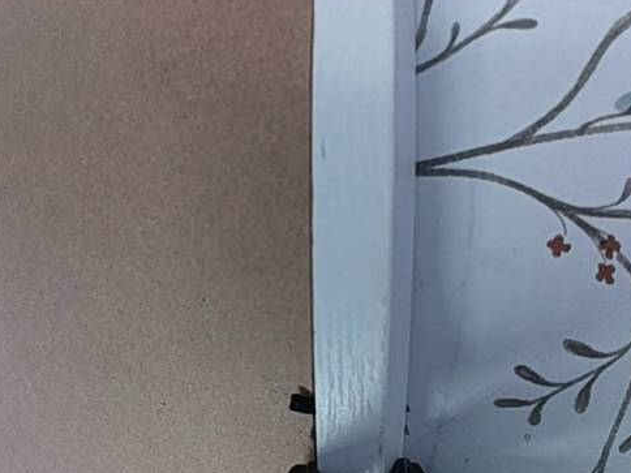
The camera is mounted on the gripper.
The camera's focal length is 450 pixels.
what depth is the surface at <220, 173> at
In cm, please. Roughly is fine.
around 10 centimeters
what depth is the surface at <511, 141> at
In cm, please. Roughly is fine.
around 8 centimeters
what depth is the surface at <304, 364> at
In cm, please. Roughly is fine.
around 9 centimeters
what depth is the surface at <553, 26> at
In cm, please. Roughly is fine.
around 7 centimeters
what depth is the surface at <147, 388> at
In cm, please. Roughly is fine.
around 12 centimeters
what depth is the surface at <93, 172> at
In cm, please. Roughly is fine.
around 12 centimeters
